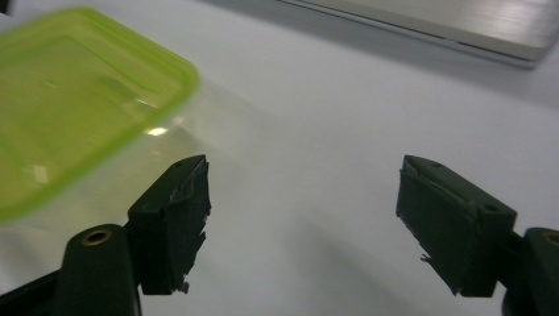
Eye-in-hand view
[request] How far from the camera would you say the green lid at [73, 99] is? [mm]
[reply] 223 mm.
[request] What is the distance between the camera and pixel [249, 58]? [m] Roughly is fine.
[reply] 0.24 m.
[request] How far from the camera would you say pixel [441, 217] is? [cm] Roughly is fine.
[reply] 8 cm.
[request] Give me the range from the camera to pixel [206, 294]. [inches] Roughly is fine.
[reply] 5 in.
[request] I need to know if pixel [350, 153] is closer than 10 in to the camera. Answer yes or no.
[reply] Yes.
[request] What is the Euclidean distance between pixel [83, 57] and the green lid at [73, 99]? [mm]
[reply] 58 mm.
